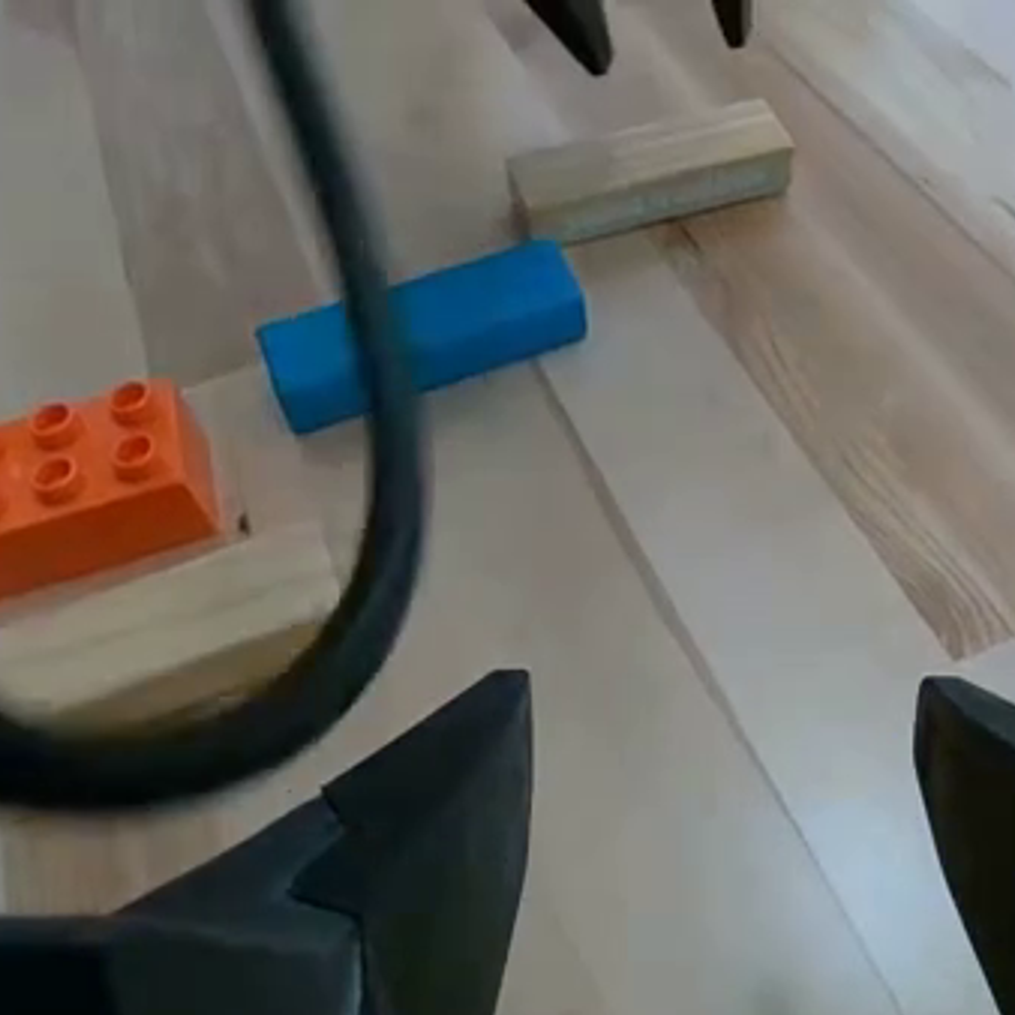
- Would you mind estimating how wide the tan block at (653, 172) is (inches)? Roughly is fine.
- 1in
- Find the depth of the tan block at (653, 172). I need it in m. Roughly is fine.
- 0.26m
